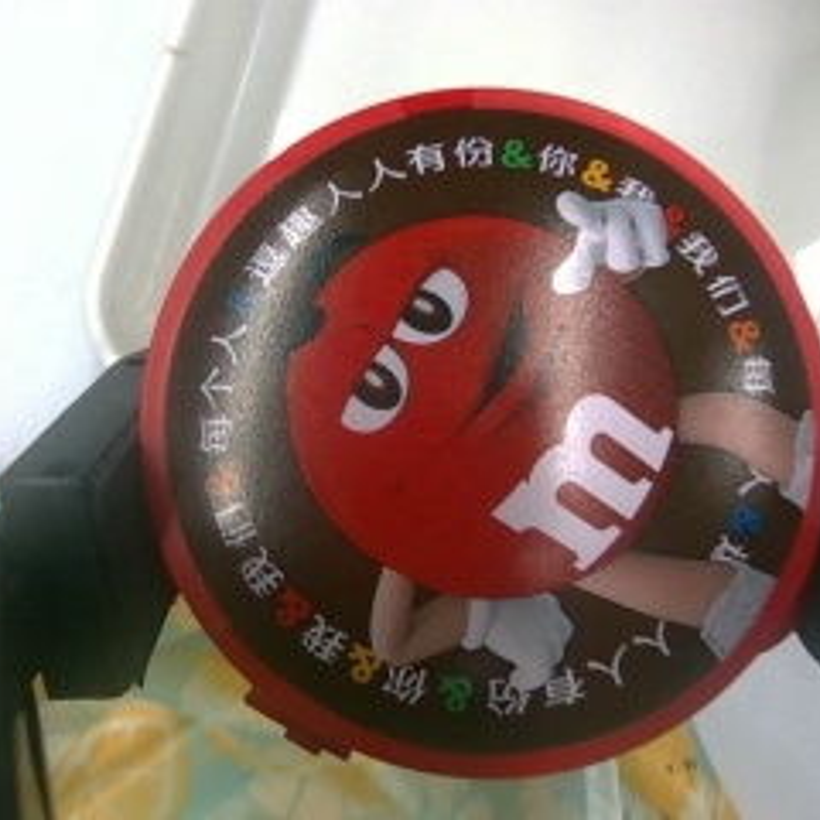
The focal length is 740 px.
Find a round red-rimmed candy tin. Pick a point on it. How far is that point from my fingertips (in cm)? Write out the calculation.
Where the fingertips would meet: pixel (476, 423), depth ≈ 11.2 cm
Round red-rimmed candy tin: pixel (486, 394), depth ≈ 7.9 cm
Ahead = object depth - fingertip depth = 7.9 - 11.2 = -3.3 cm
Right of the fingertips ≈ -0.2 cm
Down from the fingertips ≈ -0.4 cm
Total distance = √(ahead² + right² + down²) = √((-3.3)² + (-0.2)² + (-0.4)²) = 3.3 cm
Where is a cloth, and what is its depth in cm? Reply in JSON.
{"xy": [165, 753], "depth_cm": 18.1}
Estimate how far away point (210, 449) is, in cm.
8.0
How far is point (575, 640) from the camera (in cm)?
7.9
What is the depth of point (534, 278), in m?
0.08
